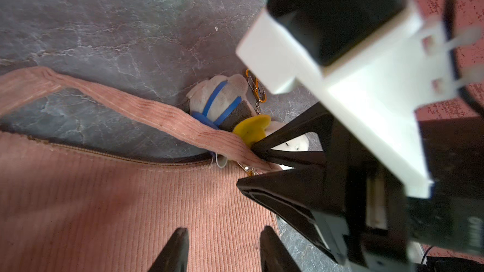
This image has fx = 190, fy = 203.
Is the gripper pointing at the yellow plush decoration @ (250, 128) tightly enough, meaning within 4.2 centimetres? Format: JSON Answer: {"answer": true}
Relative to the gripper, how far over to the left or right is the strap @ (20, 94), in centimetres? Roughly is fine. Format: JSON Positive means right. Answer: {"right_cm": -14}
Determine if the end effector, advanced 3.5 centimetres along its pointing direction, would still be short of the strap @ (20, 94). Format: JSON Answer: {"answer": true}
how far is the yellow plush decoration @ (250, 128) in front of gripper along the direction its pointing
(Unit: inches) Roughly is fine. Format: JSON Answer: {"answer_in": 4}
